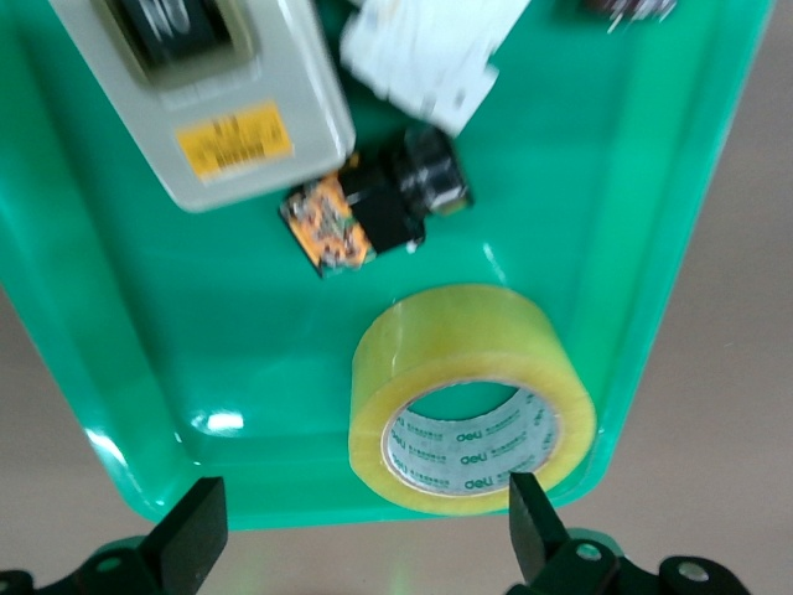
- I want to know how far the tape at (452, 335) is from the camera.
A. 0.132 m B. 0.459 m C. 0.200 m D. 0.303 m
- C.
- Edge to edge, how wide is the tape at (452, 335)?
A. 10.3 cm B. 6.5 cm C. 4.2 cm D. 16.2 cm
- A.
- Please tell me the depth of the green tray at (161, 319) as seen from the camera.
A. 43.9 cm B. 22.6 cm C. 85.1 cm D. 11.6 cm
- B.
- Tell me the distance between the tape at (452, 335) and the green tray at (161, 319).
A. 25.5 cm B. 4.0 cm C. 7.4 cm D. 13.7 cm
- D.
